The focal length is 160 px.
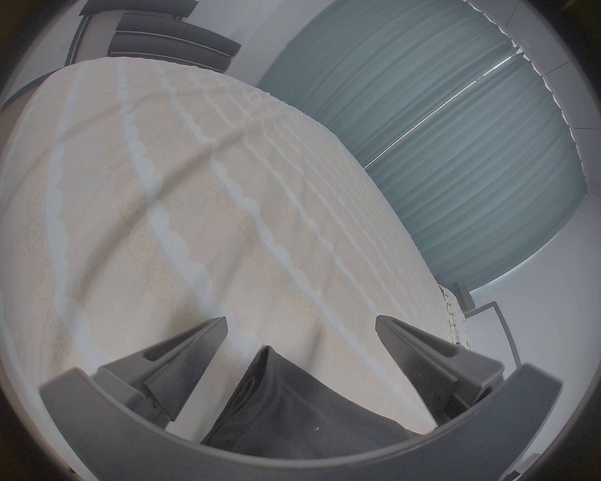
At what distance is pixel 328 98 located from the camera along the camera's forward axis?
123.4cm

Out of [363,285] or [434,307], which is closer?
[363,285]

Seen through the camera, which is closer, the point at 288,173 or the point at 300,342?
the point at 300,342

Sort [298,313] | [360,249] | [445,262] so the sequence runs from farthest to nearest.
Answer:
[445,262] > [360,249] > [298,313]

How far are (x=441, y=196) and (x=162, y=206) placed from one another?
1.717 meters

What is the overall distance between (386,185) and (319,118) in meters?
0.920

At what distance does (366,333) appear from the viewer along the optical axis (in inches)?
7.09

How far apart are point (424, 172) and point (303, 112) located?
1303 mm

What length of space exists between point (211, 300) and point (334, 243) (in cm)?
17.9

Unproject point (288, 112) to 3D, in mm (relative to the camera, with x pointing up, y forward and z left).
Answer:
(462, 491, 42)

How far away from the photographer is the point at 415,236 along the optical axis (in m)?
1.360

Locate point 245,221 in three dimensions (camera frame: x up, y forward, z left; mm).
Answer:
(17, 143, 49)

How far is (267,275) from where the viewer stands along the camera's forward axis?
13.3 centimetres

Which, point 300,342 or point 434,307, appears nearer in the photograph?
point 300,342

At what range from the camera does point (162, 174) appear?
10.2cm

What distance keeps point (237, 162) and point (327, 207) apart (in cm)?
16.4

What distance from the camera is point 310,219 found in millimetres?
221

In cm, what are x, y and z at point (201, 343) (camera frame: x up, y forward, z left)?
(-4.9, 6.2, 4.7)

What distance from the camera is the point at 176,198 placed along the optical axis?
0.349 feet

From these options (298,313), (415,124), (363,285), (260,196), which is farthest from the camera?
(415,124)

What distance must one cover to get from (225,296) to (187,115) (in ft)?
0.749

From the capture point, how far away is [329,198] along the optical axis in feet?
0.999

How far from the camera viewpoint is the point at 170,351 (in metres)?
0.046
